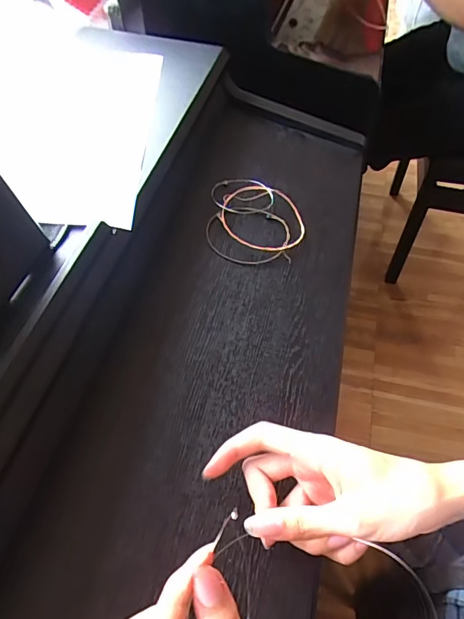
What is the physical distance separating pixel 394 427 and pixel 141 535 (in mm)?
960

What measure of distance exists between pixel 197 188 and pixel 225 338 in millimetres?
187

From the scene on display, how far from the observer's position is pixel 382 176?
5.823 ft

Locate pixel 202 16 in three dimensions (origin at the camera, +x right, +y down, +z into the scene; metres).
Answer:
(-0.045, -0.476, 0.745)

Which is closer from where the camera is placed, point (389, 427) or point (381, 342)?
point (389, 427)

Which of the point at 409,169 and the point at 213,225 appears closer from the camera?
the point at 213,225

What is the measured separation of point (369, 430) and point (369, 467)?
2.958ft

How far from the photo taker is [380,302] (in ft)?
4.451

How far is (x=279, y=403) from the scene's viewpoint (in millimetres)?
352

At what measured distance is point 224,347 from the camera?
1.231 ft

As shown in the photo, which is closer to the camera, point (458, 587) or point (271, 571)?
point (271, 571)

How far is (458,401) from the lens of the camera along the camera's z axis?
1144 mm

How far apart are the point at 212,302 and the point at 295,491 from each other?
0.186 meters

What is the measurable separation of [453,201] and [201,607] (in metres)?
1.199

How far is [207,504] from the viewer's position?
29.6cm

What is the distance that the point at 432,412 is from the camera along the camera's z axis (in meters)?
1.119

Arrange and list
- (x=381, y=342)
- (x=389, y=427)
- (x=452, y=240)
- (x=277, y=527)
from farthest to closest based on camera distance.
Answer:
(x=452, y=240)
(x=381, y=342)
(x=389, y=427)
(x=277, y=527)

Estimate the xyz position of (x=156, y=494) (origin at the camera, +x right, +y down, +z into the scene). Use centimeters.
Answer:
(-5.3, 13.0, 29.7)

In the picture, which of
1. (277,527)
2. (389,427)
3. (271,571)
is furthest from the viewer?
(389,427)

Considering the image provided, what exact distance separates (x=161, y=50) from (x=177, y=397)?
456 mm

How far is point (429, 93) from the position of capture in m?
1.024

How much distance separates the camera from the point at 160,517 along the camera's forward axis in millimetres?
288

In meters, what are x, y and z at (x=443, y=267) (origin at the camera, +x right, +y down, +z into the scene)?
(0.721, -0.140, 1.438)
